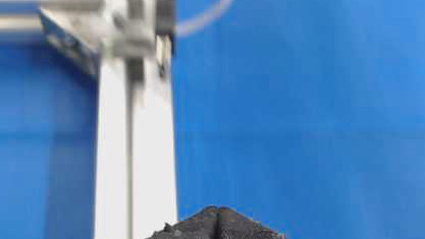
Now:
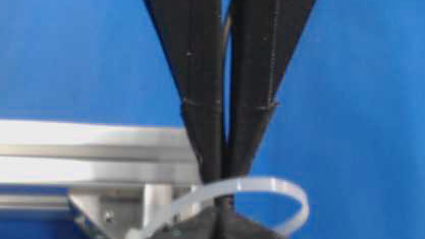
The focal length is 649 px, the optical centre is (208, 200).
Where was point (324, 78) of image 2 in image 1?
out of view
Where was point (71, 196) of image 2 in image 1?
[42, 9]
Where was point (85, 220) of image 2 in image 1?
[57, 33]
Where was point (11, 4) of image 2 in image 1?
out of view
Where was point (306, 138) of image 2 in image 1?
out of view
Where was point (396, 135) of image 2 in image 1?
out of view
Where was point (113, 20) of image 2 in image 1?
out of view
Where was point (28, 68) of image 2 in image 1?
out of view
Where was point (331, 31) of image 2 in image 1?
out of view
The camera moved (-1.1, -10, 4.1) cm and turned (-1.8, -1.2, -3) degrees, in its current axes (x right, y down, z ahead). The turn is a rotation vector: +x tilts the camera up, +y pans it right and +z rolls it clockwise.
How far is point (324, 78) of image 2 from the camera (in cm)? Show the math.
Same point in image 1: out of view, so can't triangulate
Estimated depth ~ 33.5 cm
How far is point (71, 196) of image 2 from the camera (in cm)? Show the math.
Same point in image 1: (42, 9)
Lens distortion: small
With the camera's turn undone = (42, 9) rotated by (1.8, 1.2, 3) degrees = (66, -20)
Disparity in y = -20 - 196 = -216 px
Pixels from centre = -20 - 200 = -220 px
Depth = (focal length * move down - pixels from centre * move ahead) / disparity = (649 * (-10) - (-220) * 4.1) / (-216) = (-6490 - (-902)) / (-216) = -5588 / (-216) = 25.9 cm
